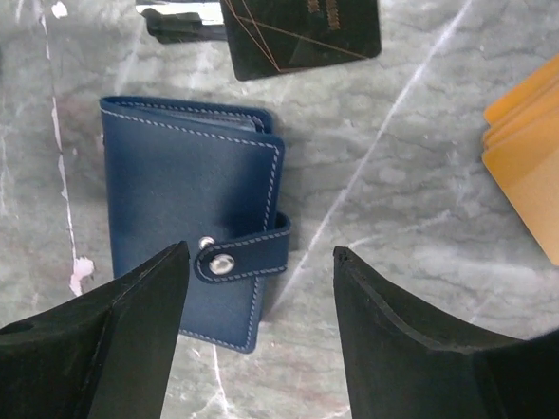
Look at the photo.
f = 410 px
lateral correction for the card holder at 192,152:
Left by 2.6 cm
L/R of the black card at 301,20 w.r.t. gripper:
Right
jaw tips to the card holder at 192,152 forward along the tool axis:
3.6 cm
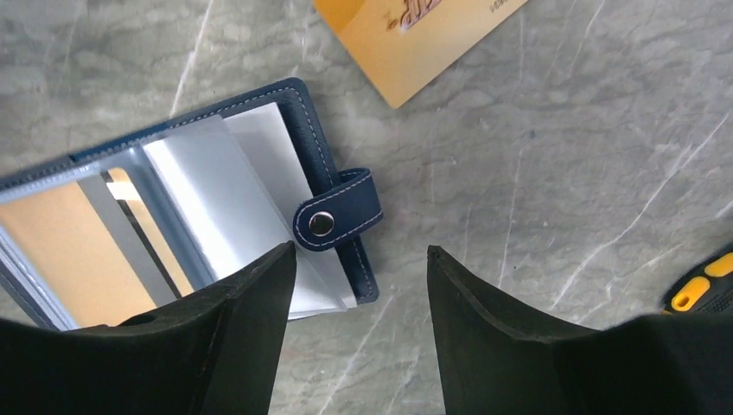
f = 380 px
lateral correction for the orange card at 403,36:
Right by 1.8 cm
jaw tips to the orange card at 403,36 forward along the tool axis:
6.8 cm
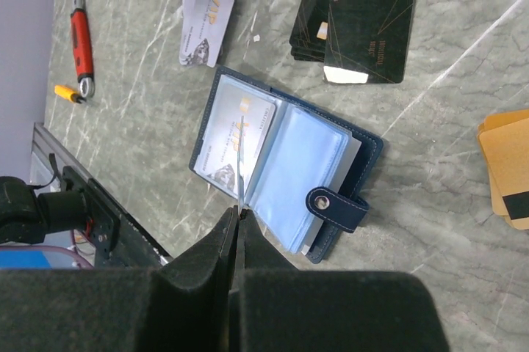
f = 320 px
lateral correction for the dark credit card at 366,51:
Right by 8.2 cm
jaw tips to the dark credit card at 366,51 forward along the tool axis:
11.8 cm
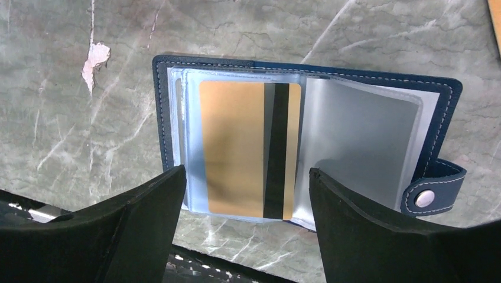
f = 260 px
lateral correction for the card holder at 373,97:
Right by 6.3 cm
jaw tips to the card holder at 373,97 forward along the tool axis:
1.4 cm
